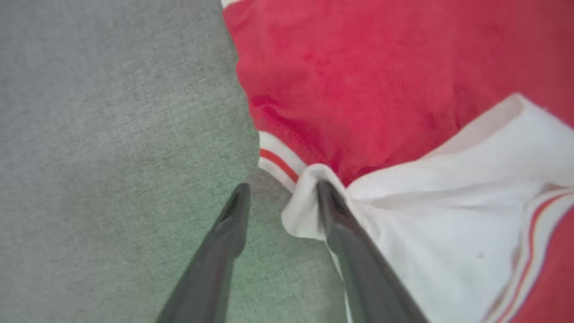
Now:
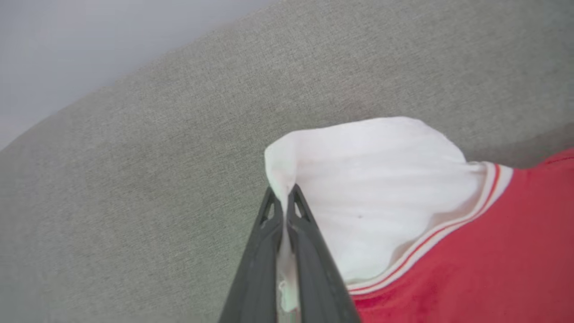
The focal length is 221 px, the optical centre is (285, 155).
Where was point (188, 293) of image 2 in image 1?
[147, 149]
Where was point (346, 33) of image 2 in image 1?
out of view
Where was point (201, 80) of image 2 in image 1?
out of view
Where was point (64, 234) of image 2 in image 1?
out of view
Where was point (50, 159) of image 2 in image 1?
out of view
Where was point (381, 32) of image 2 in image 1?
out of view
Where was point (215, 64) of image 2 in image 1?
out of view
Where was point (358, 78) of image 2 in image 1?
out of view
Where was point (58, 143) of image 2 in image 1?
out of view
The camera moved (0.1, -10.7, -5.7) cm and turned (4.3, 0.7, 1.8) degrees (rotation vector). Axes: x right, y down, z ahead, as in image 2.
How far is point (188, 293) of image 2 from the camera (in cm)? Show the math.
Match in image 1: (147, 149)
Lens distortion: small
With the camera's turn undone = (147, 149) rotated by (-4.3, -0.7, -1.8) degrees = (143, 170)
Parallax in y = 170 − 293 = -123 px
Pixels from centre = 170 − 155 = 15 px
Depth = (focal length × move down − pixels from centre × move ahead) ÷ parallax = (221 × (-10.7) − 15 × (-5.7)) ÷ (-123) = (-2364.7 − (-85.5)) ÷ (-123) = -2279.2 ÷ (-123) = 18.5 cm
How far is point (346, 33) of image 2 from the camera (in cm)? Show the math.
Match in image 1: out of view, so can't triangulate
Depth by eye ≈ 19.4 cm
